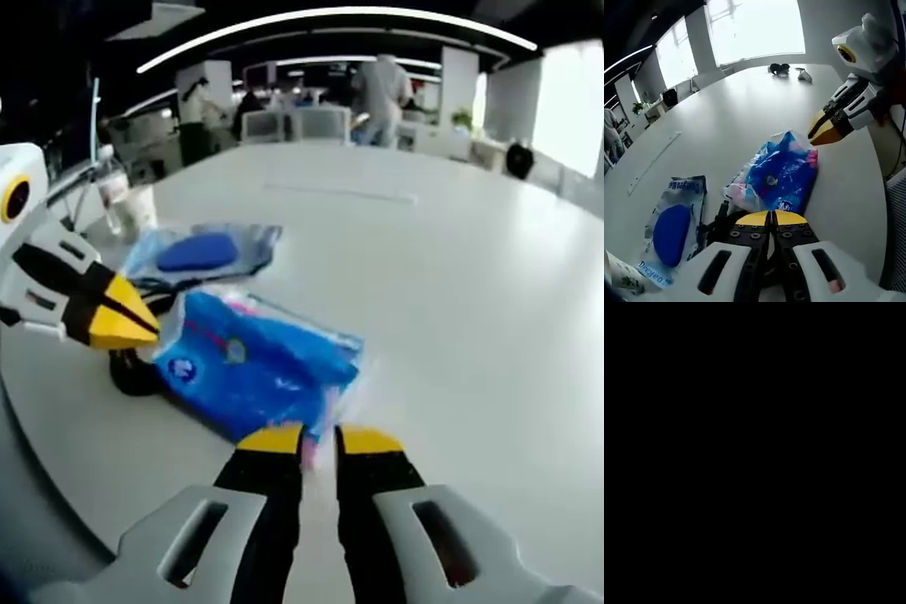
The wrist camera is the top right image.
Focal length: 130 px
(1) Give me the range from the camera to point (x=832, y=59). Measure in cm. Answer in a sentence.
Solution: The depth is 136.4 cm.
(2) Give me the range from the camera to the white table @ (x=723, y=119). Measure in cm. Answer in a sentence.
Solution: The depth is 41.3 cm.
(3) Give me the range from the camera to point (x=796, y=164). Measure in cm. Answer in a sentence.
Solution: The depth is 18.0 cm.
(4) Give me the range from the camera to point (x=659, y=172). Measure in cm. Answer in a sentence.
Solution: The depth is 29.0 cm.
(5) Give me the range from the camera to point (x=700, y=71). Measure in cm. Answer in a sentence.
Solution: The depth is 248.8 cm.
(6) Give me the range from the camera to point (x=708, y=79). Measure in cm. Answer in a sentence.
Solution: The depth is 131.7 cm.
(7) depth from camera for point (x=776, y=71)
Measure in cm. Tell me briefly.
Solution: Somewhere near 82.4 cm.
